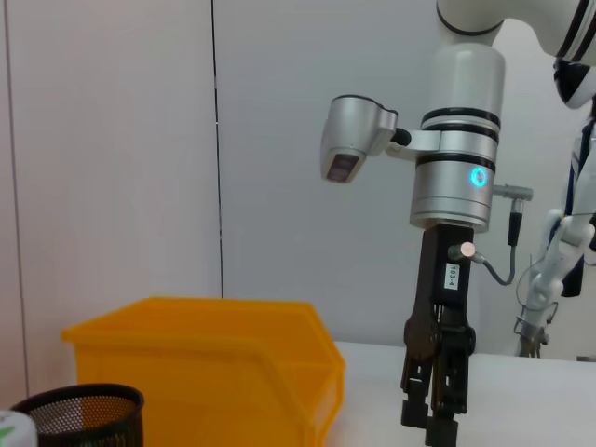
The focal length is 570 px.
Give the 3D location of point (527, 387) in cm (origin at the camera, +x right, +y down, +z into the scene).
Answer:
(26.5, 18.3, 64.5)

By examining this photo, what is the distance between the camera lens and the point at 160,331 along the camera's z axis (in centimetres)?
59.8

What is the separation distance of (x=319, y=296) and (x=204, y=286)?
0.588 ft

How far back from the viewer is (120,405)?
389mm

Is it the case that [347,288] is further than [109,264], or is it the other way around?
[347,288]

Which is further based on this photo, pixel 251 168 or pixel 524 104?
pixel 524 104

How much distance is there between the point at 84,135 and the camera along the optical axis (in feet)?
2.098

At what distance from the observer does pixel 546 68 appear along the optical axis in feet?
7.288

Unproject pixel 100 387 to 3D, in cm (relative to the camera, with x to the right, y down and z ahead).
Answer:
(-13.1, 11.1, 39.2)

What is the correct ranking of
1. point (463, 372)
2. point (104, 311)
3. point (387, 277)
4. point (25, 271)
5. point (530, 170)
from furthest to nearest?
point (530, 170) → point (387, 277) → point (104, 311) → point (25, 271) → point (463, 372)

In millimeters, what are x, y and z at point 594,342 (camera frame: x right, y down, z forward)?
(1187, 457, 2249)

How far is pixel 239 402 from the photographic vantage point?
0.445 metres

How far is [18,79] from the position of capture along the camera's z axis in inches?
21.94

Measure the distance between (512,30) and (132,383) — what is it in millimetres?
2229

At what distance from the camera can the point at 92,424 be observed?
0.393 metres

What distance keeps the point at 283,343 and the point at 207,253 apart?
35.4cm

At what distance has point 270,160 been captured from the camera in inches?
35.10

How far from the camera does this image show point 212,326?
0.582m

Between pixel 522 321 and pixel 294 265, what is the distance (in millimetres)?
1316

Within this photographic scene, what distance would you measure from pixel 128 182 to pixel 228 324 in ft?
0.805

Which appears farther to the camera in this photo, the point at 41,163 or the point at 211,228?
the point at 211,228

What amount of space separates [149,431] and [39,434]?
0.564 ft

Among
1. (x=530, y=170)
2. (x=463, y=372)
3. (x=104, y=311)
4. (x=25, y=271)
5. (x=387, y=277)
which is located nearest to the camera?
(x=463, y=372)
